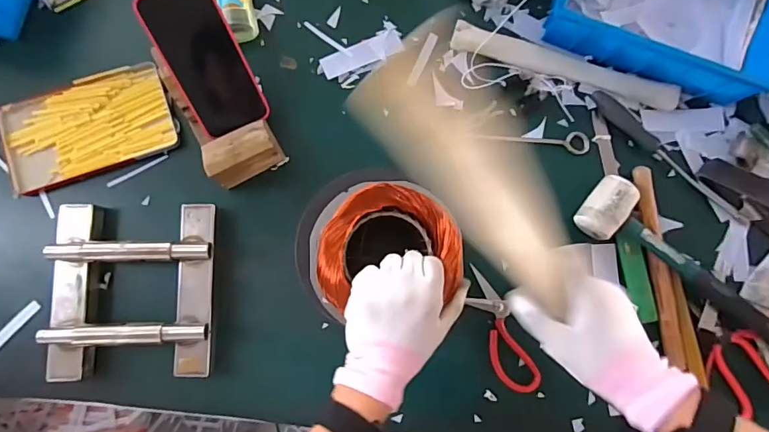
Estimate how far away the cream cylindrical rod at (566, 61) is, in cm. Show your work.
Edges: (452, 33), (679, 103)
True size: about 30.9 cm
Size in pixels = sqrt((679 - 452)^2 + (103 - 33)^2) = 238 px
Focal length: about 450 px
Depth = focal length * true size / size in pixels = 450 * 30.9 / 238 = 58.4 cm
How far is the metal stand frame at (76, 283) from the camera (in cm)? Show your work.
Edges: (36, 334), (211, 333)
True size: about 20.1 cm
Size in pixels = sqrt((211 - 36)^2 + (334 - 333)^2) = 175 px
Depth = focal length * true size / size in pixels = 450 * 20.1 / 175 = 51.7 cm
